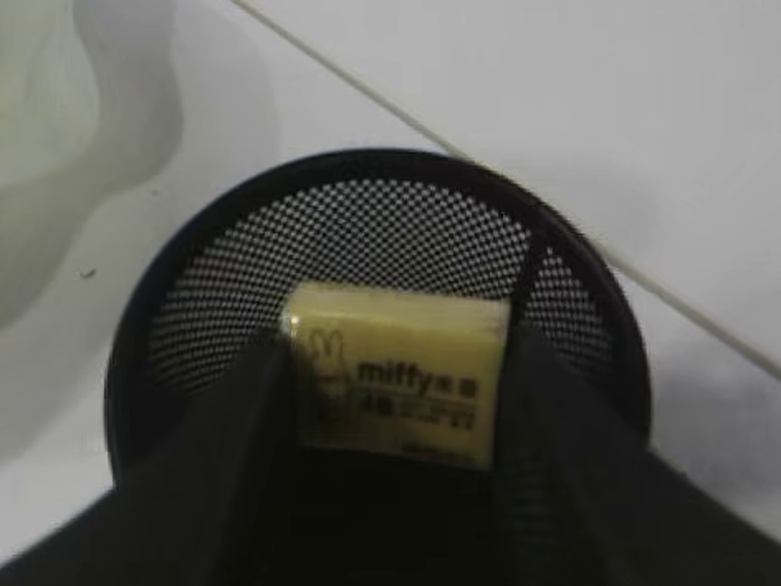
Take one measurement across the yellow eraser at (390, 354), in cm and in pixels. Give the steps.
Actual size ≈ 2.3 cm
Edges: (378, 453), (398, 292)
Size in the image = √((398 - 378)² + (453 - 292)²) = 162 px
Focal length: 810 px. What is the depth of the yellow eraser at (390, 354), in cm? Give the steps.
Distance from the camera = focal length · actual size / size in the image = 810 · 2.3 / 162 = 11.5 cm
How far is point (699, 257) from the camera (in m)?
0.255
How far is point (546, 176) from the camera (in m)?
0.273
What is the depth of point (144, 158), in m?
0.275
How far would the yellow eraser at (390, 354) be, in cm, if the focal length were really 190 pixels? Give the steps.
Distance from the camera = focal length · actual size / size in the image = 190 · 2.3 / 162 = 2.7 cm
